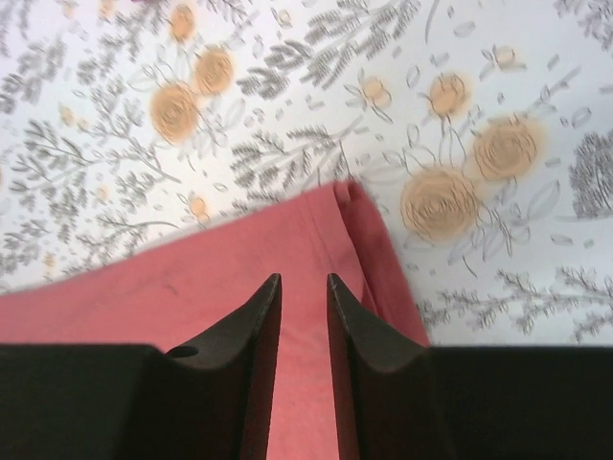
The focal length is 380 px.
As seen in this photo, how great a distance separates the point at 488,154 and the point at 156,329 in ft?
0.86

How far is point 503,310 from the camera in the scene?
0.641ft

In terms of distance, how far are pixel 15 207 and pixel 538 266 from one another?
413 millimetres

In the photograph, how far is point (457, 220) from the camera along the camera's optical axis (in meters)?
0.20

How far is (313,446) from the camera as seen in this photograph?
0.842ft

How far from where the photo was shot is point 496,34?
0.576 feet

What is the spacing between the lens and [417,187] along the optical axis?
0.661 feet

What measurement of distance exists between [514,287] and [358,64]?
143 mm

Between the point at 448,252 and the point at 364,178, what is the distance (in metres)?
0.06

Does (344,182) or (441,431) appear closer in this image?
(441,431)

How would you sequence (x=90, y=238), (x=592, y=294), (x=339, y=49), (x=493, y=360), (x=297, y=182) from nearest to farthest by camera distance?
1. (x=493, y=360)
2. (x=592, y=294)
3. (x=339, y=49)
4. (x=297, y=182)
5. (x=90, y=238)

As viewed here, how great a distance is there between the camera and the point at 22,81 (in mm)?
307

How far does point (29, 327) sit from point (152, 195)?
213 mm

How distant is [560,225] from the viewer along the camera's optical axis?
7.05 inches

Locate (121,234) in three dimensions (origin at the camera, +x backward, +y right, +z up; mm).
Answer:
(-293, -145, 0)

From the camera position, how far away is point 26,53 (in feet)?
0.98

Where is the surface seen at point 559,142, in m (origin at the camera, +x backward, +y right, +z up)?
(-0.173, 0.118, 0.043)

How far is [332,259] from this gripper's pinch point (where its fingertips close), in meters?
0.08

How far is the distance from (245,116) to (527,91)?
15.3 centimetres

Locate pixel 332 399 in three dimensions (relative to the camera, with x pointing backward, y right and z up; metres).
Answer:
(-0.244, 0.017, -0.107)

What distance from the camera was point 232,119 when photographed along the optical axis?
0.779ft

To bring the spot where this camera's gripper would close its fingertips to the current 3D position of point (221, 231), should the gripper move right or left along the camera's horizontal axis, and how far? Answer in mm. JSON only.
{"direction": "left", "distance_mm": 56}

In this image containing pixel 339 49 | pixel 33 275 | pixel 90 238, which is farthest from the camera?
pixel 33 275

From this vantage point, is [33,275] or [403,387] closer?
[403,387]

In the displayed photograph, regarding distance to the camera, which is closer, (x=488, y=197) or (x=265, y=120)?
(x=488, y=197)

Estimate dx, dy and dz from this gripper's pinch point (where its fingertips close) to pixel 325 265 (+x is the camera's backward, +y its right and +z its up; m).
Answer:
(-0.078, 0.012, 0.000)

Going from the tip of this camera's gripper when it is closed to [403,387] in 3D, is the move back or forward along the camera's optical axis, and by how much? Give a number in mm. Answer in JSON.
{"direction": "back", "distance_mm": 105}
